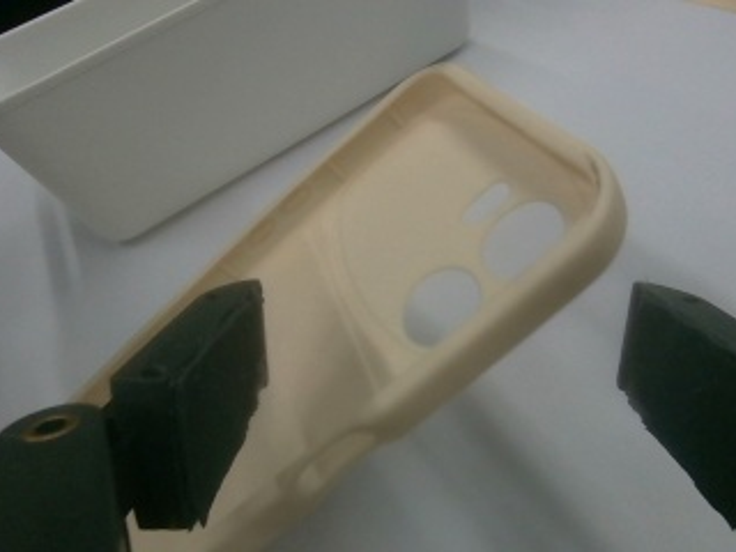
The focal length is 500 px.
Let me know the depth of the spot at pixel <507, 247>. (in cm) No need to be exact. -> ~21 centimeters
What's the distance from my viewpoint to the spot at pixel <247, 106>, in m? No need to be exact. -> ~0.27 meters
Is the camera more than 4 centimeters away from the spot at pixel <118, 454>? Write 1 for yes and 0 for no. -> 1
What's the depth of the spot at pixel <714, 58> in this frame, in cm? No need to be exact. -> ~25 centimeters
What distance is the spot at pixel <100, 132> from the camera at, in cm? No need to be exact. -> ~24 centimeters
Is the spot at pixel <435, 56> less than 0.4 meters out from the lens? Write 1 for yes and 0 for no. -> 1
